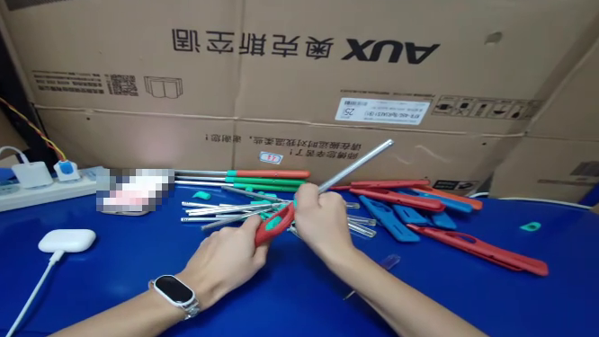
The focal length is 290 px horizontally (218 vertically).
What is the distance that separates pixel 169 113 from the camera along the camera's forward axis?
1.583 ft

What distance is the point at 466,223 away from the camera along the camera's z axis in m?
0.564

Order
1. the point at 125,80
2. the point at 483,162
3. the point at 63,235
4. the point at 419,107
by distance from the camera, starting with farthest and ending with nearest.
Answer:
1. the point at 483,162
2. the point at 419,107
3. the point at 125,80
4. the point at 63,235

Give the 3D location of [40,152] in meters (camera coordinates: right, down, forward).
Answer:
(-0.492, -0.044, 0.478)

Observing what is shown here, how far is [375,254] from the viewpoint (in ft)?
1.475

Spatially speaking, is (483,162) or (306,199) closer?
(306,199)

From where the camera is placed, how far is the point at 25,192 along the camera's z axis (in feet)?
1.252

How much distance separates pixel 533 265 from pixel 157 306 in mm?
486

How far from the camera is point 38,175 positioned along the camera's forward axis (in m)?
0.396

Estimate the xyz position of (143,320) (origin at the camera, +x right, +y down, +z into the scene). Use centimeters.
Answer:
(-12.9, 16.8, 20.6)

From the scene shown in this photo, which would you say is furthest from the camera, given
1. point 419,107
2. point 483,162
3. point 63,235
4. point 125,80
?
point 483,162

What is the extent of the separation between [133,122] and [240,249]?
1.224 ft

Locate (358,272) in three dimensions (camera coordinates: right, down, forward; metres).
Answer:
(0.055, 0.133, 0.279)

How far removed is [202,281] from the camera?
26.0 centimetres

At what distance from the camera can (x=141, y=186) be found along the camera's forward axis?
47.0cm

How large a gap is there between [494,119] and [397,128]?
15.3cm

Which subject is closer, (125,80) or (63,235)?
(63,235)

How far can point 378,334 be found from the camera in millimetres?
318

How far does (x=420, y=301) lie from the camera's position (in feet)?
0.876

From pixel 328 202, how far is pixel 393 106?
289mm

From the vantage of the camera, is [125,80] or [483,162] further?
[483,162]

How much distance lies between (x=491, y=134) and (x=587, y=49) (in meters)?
0.174

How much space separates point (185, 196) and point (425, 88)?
1.577ft
